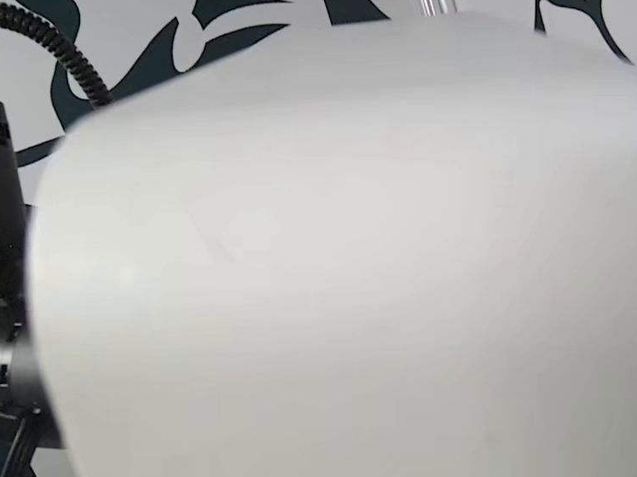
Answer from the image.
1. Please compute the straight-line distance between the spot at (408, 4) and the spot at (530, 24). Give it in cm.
About 17.6 cm
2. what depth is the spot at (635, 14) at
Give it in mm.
About 513 mm
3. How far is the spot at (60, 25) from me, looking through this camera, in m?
About 0.612 m
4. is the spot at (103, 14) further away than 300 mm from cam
Yes
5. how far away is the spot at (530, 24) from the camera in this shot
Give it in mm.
About 630 mm
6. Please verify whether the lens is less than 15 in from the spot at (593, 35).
No
